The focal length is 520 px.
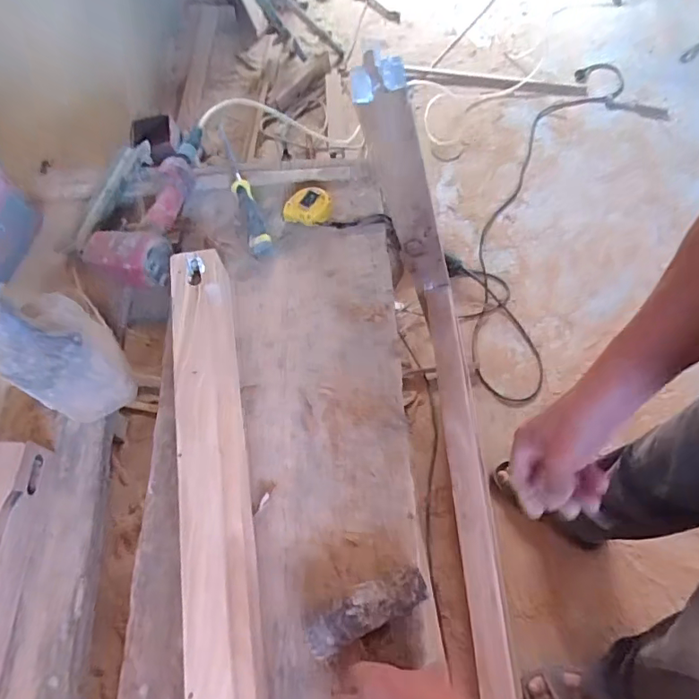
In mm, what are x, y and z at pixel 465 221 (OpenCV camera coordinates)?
(357, -393, 1597)

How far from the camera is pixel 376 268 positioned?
72.3cm

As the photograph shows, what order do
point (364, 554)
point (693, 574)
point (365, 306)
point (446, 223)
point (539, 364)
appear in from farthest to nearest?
point (446, 223)
point (539, 364)
point (693, 574)
point (365, 306)
point (364, 554)

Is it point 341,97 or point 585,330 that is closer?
point 585,330

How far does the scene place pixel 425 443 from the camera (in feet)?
4.64

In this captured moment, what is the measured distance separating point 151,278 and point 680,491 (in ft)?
2.67

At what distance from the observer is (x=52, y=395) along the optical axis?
1.786 feet

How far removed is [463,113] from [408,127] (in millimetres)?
1236

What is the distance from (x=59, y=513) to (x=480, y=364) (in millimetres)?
1085

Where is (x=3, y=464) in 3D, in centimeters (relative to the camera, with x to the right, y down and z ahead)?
(-37.0, 12.3, 55.4)

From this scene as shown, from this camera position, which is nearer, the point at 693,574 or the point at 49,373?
the point at 49,373

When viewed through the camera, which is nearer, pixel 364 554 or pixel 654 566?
pixel 364 554

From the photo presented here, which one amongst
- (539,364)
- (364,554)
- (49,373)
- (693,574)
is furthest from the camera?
(539,364)

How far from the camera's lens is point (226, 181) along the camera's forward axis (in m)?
0.79

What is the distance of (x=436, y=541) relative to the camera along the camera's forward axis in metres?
1.23

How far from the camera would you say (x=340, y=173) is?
0.81 m

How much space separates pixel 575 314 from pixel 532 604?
30.59 inches

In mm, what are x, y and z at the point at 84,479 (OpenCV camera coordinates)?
(-308, 152, 605)

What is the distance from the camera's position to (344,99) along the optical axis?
183.6cm

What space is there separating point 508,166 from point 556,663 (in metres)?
1.37

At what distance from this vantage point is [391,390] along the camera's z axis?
2.142 ft

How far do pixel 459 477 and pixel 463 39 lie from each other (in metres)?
1.58

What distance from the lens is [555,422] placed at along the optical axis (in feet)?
1.52
